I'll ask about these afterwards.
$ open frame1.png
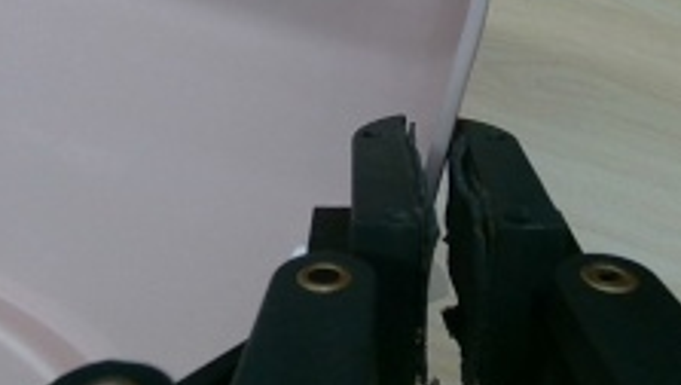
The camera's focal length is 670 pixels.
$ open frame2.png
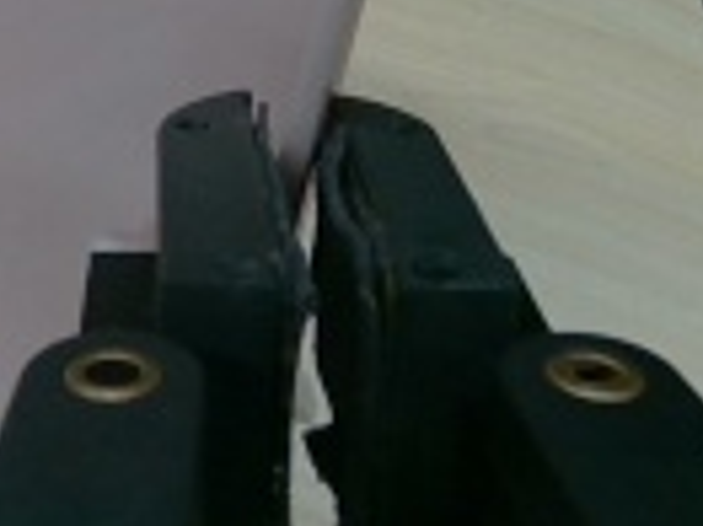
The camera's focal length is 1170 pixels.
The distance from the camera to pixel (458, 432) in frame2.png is 0.082 metres.
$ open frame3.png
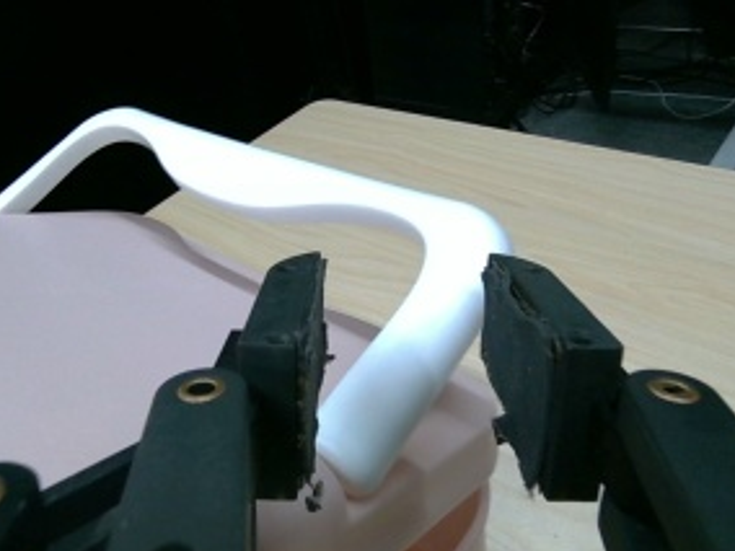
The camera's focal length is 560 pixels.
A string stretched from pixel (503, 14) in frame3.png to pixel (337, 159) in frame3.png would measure 1.443 metres.
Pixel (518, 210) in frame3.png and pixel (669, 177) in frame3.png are 0.131 metres apart.
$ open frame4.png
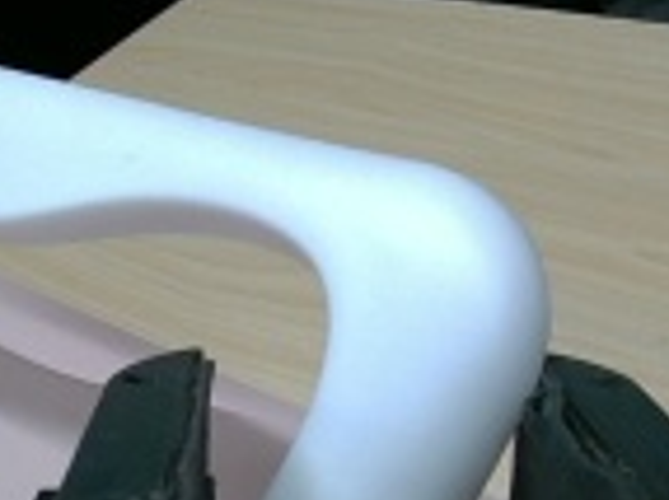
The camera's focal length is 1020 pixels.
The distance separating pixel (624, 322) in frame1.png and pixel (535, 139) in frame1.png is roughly 0.243 metres.
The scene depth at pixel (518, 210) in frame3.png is 0.480 metres.
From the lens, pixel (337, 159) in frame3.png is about 0.599 metres away.
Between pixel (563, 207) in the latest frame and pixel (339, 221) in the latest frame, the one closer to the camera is pixel (339, 221) in the latest frame.
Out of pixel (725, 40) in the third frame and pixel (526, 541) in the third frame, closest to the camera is pixel (526, 541) in the third frame.
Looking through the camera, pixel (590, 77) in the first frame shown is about 0.301 metres away.
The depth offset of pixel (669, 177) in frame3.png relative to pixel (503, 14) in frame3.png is -1.290 metres.
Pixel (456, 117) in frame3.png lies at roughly 1.752 metres from the camera.
